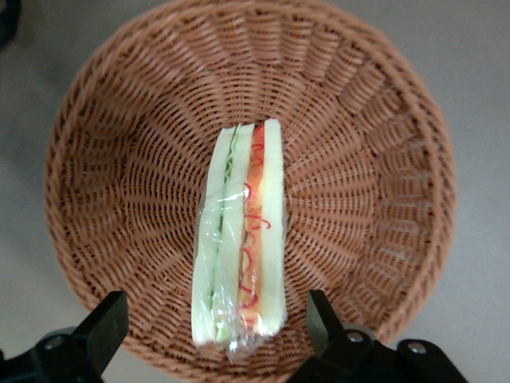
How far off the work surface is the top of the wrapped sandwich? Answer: It reaches 12.9 centimetres.
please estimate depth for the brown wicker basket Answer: Depth: 25.1 centimetres.
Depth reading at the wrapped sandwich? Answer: The camera is 16.1 centimetres from the wrapped sandwich.
